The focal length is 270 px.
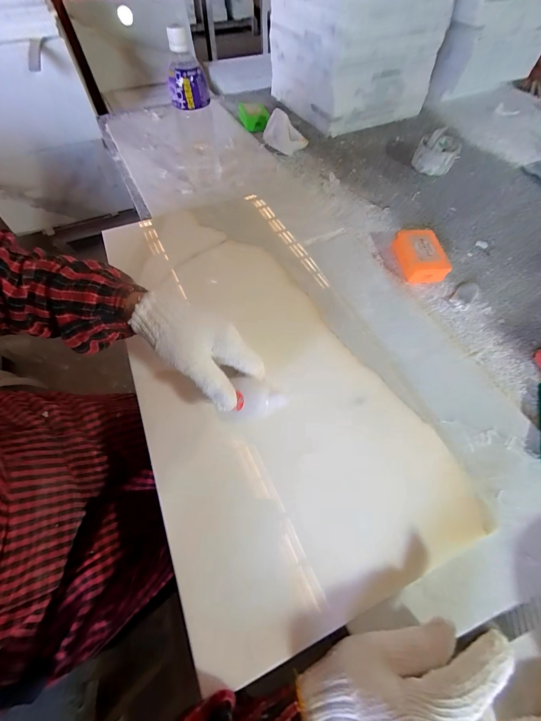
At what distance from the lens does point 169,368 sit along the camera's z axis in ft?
1.144

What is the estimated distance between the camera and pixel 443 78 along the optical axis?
66.2 centimetres

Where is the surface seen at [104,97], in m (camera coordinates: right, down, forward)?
(-0.995, -1.581, 1.645)

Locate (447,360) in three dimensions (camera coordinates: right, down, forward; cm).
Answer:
(24.3, 0.0, 37.5)

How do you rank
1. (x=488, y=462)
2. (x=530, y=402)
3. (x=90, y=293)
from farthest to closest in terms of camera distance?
(x=530, y=402) > (x=488, y=462) > (x=90, y=293)

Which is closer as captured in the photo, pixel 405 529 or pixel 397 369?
pixel 405 529

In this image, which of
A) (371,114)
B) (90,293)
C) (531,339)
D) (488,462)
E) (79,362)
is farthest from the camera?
(79,362)

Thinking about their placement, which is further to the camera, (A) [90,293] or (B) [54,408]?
(B) [54,408]

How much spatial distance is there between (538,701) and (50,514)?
481 mm

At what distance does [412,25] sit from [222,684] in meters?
1.078

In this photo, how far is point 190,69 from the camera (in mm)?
421

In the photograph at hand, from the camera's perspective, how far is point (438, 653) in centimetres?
20.1

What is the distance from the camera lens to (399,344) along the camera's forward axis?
14.98 inches

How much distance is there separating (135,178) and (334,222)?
44.0cm

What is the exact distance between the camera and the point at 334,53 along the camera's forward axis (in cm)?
57.3

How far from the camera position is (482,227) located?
1.693 ft

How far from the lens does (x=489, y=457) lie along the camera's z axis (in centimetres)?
31.1

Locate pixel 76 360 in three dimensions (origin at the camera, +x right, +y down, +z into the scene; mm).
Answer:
(-918, 1, 1297)

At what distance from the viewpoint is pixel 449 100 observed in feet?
2.337

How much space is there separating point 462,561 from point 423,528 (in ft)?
0.145

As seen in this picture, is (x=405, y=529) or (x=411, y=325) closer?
(x=405, y=529)

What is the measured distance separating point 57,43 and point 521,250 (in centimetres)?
193.0

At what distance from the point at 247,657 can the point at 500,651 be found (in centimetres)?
18.8
